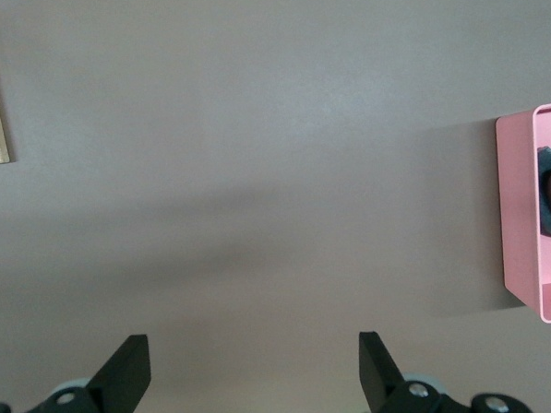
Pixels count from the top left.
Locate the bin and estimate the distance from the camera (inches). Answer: (519, 218), 21.5 inches
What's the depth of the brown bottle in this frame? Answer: not in frame
